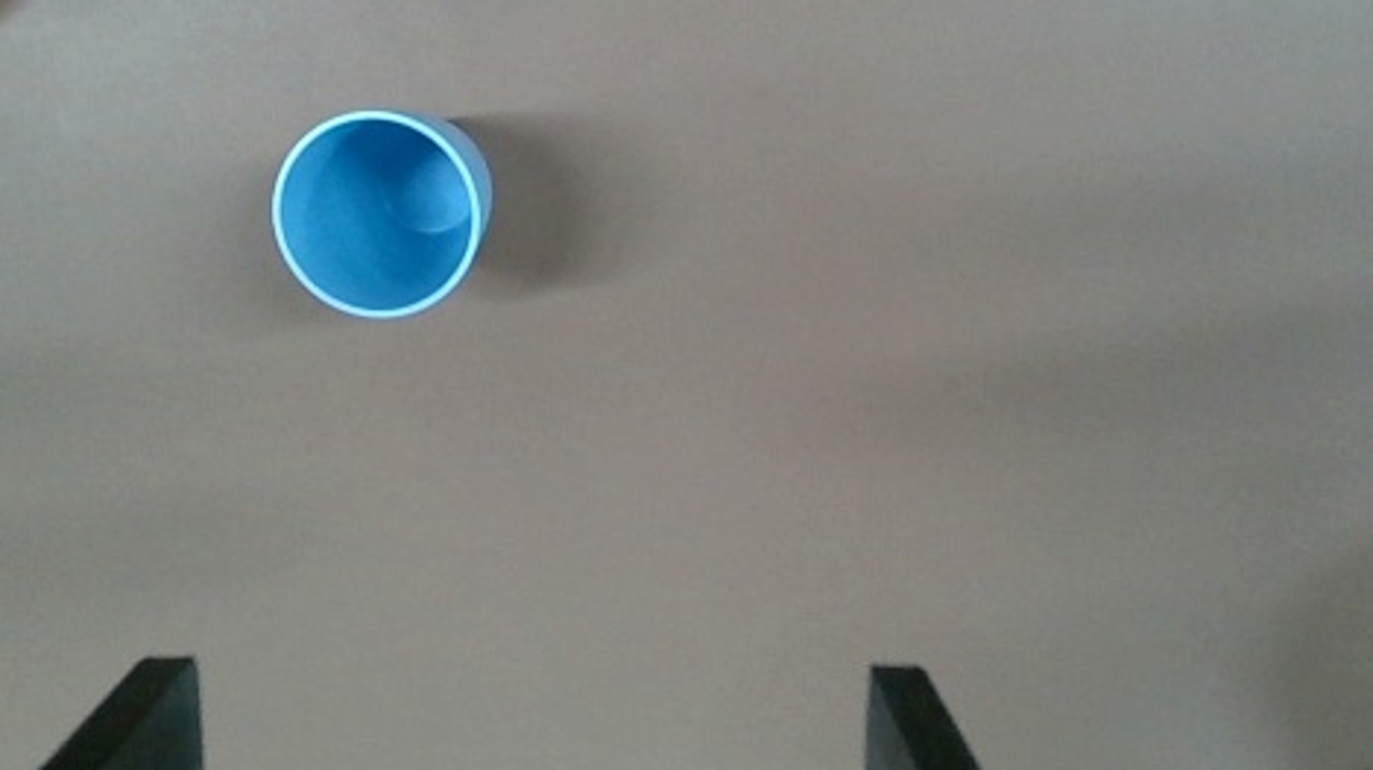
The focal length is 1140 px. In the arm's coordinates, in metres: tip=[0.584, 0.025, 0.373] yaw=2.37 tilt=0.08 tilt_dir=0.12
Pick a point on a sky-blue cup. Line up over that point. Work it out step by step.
Sky-blue cup: at (382, 194)
Where the gripper would land: (628, 264)
Gap right in the image: about -0.113 m
Gap up in the image: about 0.035 m
Image right, in the arm's axes = (cos(yaw), sin(yaw)) = (cos(2.37), sin(2.37)) = (-0.717, 0.697)
Image up, in the arm's axes = (-sin(yaw), cos(yaw)) = (-0.697, -0.717)
Move = gap right * image right + gap up * image up = -0.113 * (-0.717, 0.697) + 0.035 * (-0.697, -0.717) = (0.057, -0.104) m
Goal = tip + move = (0.584, 0.025) + (0.057, -0.104) = (0.641, -0.079) m
Length of the move = sqrt(0.057^2 + (-0.104)^2) = 0.119 m
Lined up to begin with (within 0.02 m)? 0.119 >= 0.02, so no
